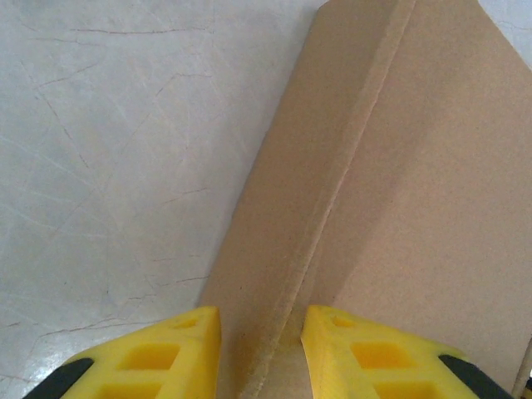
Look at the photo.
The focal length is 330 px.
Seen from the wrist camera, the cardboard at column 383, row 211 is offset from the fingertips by four centimetres to the right.
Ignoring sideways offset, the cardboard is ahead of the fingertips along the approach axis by two centimetres.
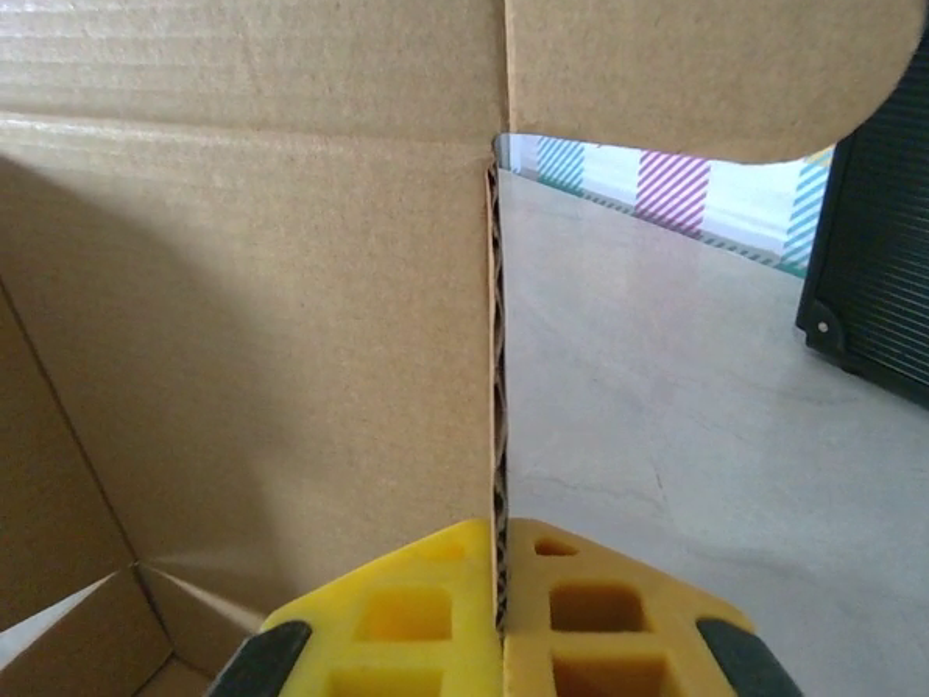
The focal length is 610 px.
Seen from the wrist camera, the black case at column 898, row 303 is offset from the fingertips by twenty-one centimetres to the right.
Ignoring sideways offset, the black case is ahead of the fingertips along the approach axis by twenty-three centimetres.
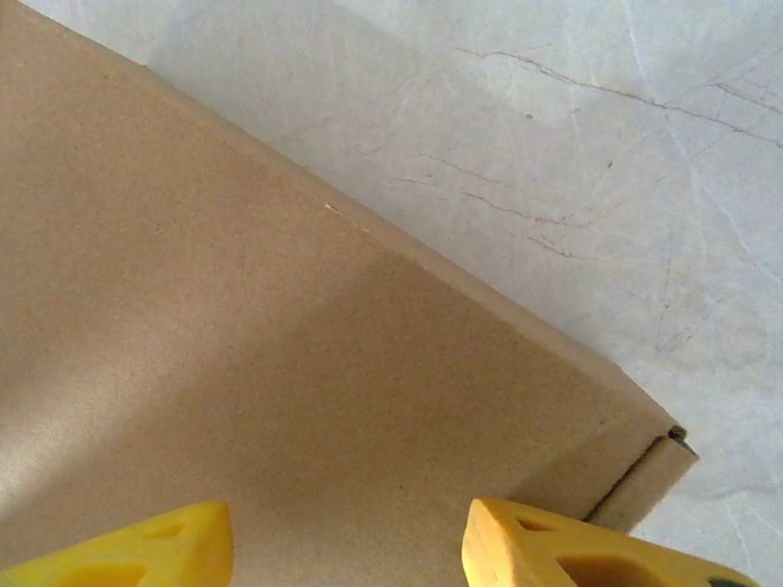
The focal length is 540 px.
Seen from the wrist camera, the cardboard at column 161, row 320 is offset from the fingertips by four centimetres to the left.
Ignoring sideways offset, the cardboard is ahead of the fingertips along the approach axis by three centimetres.
